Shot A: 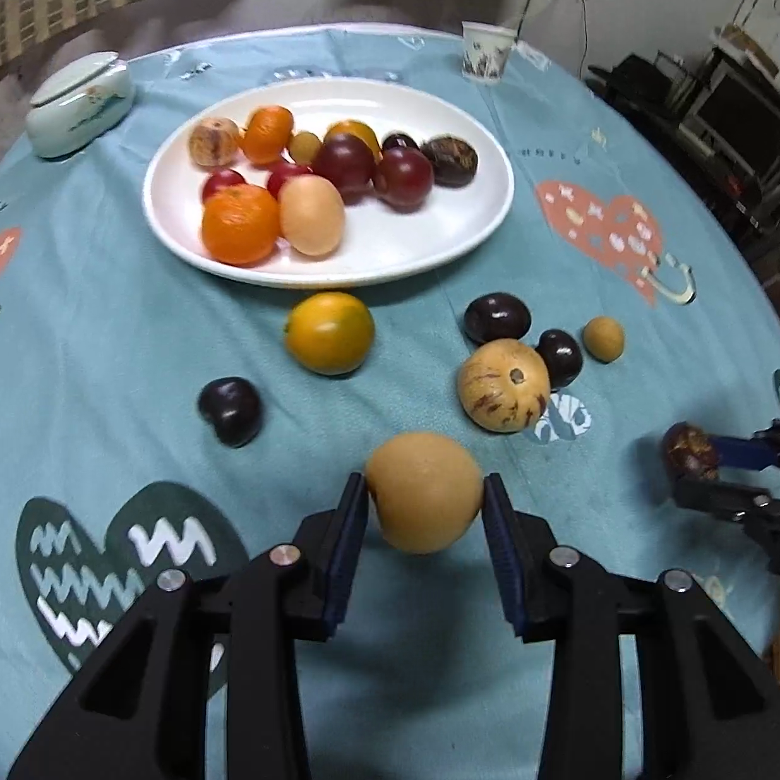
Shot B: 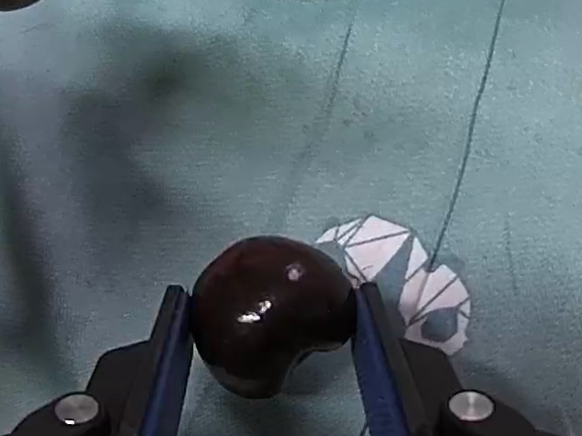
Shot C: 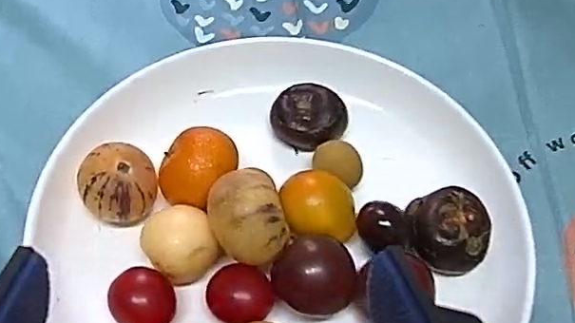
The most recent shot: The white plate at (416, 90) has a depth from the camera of 32.7 cm.
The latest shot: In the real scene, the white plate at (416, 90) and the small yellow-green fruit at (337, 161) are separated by 7.3 cm, point to point.
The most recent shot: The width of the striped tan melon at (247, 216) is 3.3 cm.
